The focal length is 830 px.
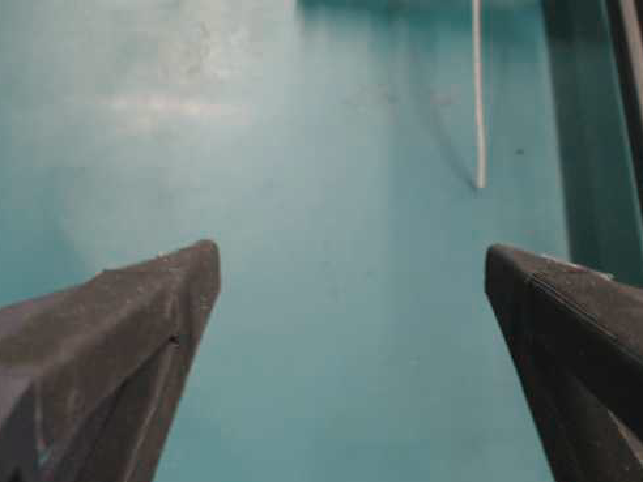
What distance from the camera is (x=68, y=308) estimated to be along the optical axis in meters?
0.11

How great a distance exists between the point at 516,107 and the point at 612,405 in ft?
1.03

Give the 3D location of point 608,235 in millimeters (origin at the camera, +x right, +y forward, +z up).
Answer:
(127, 366, 2)

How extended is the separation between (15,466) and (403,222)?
290mm

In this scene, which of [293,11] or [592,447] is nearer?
[592,447]

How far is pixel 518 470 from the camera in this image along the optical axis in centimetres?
30.8

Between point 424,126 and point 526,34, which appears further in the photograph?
point 526,34

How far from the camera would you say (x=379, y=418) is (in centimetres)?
31.9

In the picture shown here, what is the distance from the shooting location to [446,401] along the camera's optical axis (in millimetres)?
323

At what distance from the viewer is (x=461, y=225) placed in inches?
14.53

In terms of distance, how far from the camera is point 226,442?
1.027 feet

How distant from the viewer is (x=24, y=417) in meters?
0.09

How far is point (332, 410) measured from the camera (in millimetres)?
320

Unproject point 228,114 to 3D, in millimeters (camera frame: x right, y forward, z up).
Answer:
(-45, 404, 62)

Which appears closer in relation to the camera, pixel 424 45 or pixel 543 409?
pixel 543 409

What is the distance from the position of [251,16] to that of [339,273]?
167 mm

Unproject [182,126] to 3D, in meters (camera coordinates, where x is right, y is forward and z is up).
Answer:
(-0.067, 0.400, 0.055)

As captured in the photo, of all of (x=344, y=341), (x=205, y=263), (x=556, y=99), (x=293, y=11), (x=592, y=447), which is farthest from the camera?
(x=293, y=11)

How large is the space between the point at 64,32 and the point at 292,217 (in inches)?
6.70

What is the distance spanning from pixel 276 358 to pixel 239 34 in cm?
18.8

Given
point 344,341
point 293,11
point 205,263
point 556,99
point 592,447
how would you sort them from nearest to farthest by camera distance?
point 592,447, point 205,263, point 344,341, point 556,99, point 293,11

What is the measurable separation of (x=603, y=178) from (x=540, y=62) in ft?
0.26

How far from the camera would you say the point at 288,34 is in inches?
17.16
